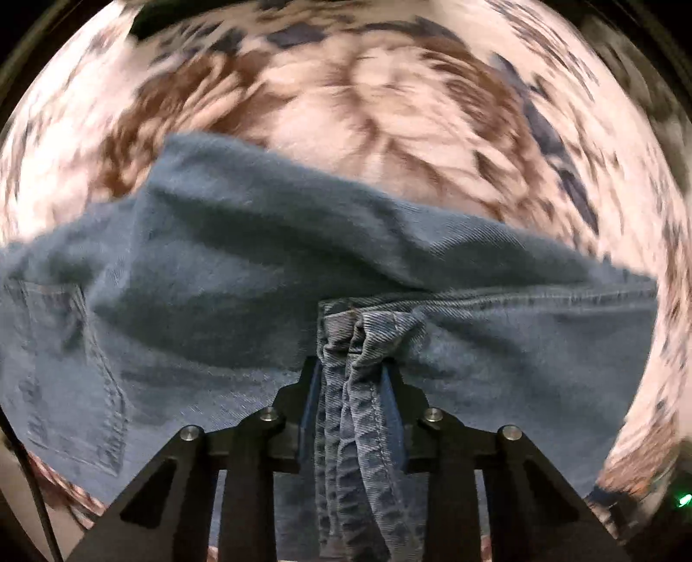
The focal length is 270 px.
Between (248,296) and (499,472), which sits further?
(248,296)

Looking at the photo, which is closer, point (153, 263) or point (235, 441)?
point (235, 441)

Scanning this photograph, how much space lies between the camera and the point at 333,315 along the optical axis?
0.344 ft

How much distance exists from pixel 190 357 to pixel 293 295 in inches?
2.35

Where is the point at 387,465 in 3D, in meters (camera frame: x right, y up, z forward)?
(0.016, -0.068, 0.086)

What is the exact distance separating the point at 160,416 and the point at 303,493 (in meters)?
0.082

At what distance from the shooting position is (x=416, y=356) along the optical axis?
4.12 inches

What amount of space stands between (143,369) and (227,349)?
53 millimetres

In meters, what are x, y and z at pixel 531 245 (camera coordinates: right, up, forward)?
(0.082, 0.020, 0.095)

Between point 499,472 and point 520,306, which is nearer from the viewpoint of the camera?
point 499,472

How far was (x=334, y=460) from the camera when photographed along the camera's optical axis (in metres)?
0.094

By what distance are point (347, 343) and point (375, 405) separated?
2.8 centimetres

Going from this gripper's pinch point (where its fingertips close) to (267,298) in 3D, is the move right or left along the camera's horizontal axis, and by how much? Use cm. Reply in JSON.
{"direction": "left", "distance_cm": 3.1}

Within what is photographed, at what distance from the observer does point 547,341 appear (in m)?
0.102

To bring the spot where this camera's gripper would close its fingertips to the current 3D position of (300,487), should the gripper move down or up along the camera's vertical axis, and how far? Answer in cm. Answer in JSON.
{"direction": "down", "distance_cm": 5.3}

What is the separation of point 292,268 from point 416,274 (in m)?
0.049

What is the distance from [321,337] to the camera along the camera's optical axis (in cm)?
10.8

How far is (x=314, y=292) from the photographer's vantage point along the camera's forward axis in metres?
0.106

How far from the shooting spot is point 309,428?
7.4cm

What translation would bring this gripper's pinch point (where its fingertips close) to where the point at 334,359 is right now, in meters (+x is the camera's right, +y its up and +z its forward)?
(-0.005, 0.007, -0.026)

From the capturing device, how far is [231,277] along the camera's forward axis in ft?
0.326

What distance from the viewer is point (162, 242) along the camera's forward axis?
0.094 m

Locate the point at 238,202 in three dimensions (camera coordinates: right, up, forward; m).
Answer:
(-0.041, 0.034, 0.091)

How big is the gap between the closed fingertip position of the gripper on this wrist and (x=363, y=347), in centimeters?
3.5
